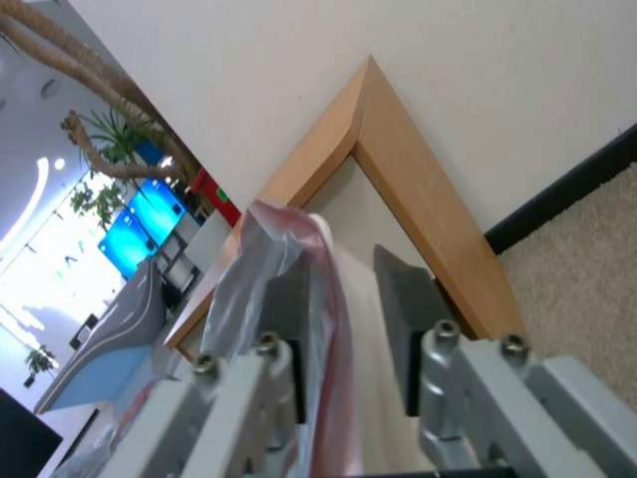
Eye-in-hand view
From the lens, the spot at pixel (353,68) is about 633 millimetres away.
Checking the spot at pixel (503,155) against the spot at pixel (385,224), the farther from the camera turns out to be the spot at pixel (503,155).
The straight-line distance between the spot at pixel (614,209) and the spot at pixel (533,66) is 247 millimetres.
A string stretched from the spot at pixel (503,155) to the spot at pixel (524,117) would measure 63 millimetres.
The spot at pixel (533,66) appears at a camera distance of 576 millimetres.
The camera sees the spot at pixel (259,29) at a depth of 638 millimetres.
